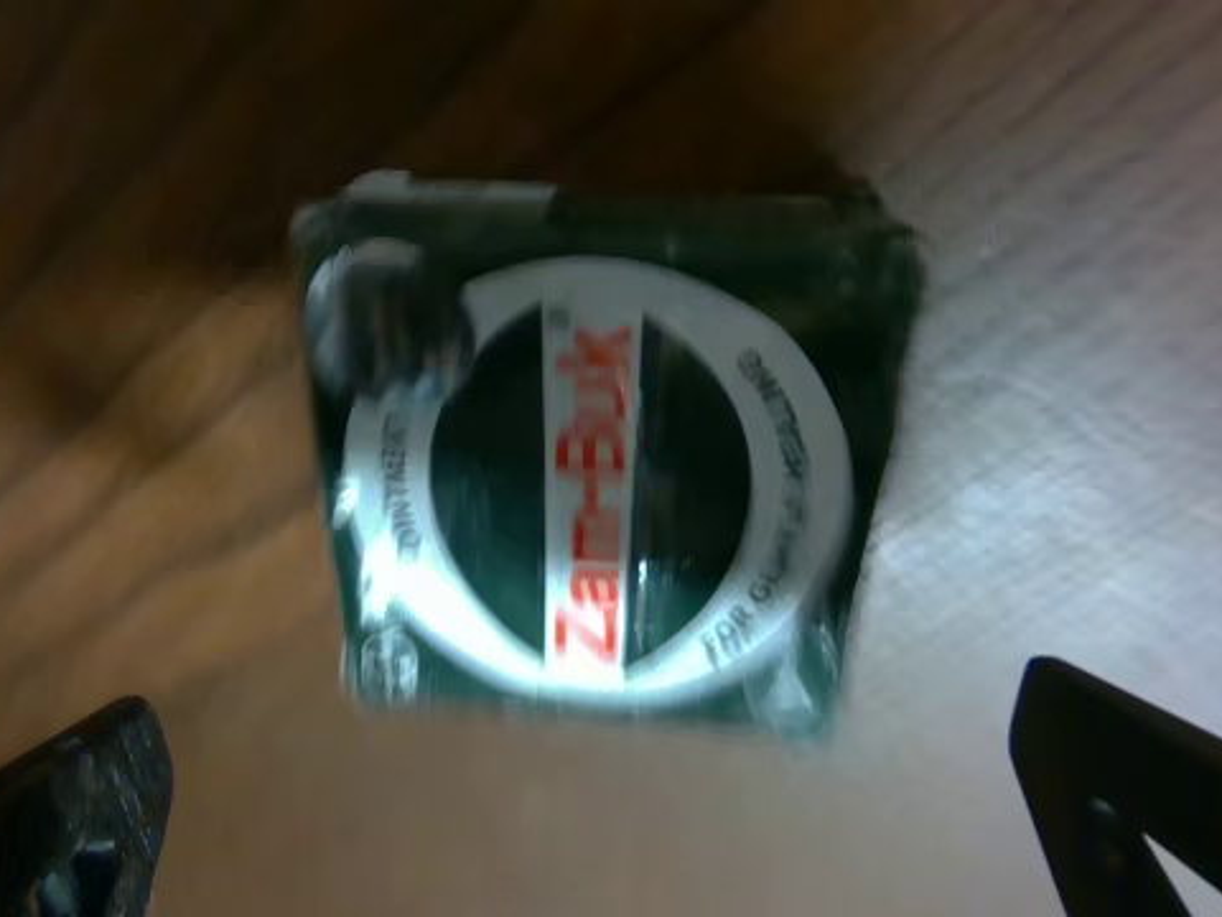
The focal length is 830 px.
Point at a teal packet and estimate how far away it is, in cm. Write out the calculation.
Position in the image: (609, 360)
Opposite edges: (319, 445), (882, 464)
Apparent size = √((882 - 319)² + (464 - 445)²) = 563 px
Physical size ≈ 6.2 cm
Distance = focal length · physical size / apparent size = 830 · 6.2 / 563 = 9.1 cm
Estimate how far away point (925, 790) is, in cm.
14.0
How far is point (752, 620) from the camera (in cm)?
9.7
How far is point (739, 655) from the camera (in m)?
0.099
